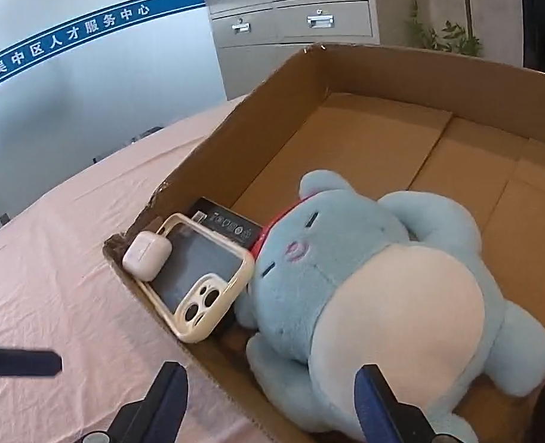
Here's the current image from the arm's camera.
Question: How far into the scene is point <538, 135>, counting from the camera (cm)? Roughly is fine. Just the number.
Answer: 26

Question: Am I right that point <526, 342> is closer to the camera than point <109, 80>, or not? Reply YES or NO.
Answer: YES

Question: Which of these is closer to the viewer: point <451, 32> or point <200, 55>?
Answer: point <451, 32>

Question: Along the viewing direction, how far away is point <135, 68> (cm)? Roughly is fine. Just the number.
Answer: 142

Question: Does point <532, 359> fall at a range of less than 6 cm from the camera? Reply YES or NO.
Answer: NO

